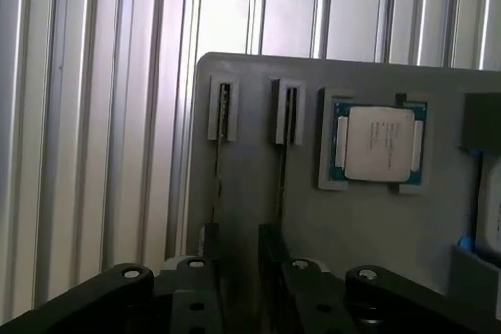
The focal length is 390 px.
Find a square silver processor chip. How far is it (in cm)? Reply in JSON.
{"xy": [380, 135], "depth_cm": 21.6}
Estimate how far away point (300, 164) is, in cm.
22.8
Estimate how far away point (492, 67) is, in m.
0.238
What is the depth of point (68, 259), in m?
0.235
